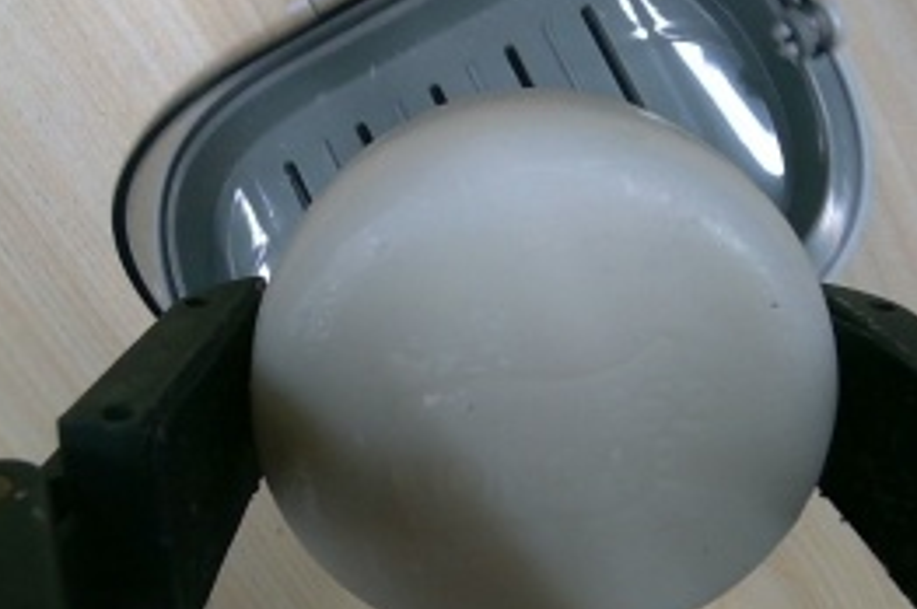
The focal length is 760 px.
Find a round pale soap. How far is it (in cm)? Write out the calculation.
Pixel: (547, 372)
Edges: (253, 367), (834, 367)
Size in pixels = 834 − 253 = 581 px
Actual size ≈ 6.2 cm
Distance = focal length × actual size / size in pixels = 760 × 6.2 / 581 = 8.1 cm
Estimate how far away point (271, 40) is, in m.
0.171
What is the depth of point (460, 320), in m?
0.075
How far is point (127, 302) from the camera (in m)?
0.187
